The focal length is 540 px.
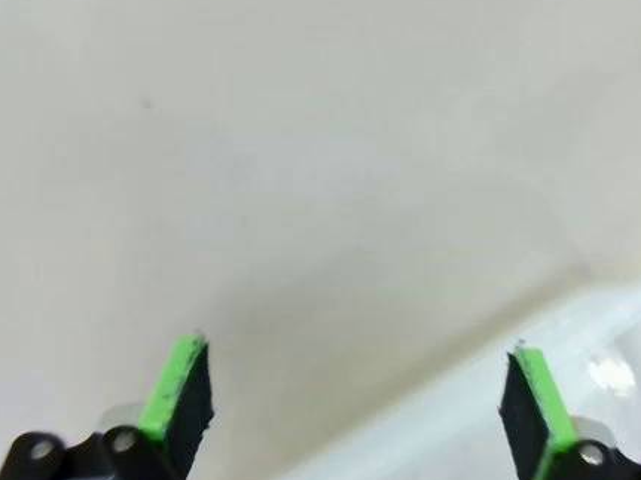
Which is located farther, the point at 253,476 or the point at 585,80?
the point at 253,476

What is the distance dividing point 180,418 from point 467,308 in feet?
0.739

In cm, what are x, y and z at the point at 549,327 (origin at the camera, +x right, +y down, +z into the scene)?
(13.8, 5.4, 30.3)

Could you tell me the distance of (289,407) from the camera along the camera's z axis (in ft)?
1.032

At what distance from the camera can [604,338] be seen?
0.303 m

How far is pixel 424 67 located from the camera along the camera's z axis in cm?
29.2

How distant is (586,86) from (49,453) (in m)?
0.320

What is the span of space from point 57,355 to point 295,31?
252 millimetres

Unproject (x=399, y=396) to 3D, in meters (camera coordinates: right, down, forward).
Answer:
(0.047, 0.093, 0.311)

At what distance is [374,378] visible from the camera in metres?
0.311

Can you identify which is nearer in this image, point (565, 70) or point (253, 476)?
point (565, 70)

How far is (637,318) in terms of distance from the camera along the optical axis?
0.987 ft

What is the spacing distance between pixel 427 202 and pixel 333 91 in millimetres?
82

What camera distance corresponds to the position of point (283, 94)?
0.297m

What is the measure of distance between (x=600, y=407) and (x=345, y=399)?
167mm

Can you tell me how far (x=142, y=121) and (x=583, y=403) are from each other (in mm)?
326

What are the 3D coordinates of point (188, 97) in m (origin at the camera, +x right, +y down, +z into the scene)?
(-0.077, -0.083, 0.300)

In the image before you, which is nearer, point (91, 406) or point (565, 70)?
point (565, 70)

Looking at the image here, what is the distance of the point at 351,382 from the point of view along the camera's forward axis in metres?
0.311

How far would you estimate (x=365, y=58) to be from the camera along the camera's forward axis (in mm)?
293

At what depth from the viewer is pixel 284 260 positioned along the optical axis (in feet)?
1.004
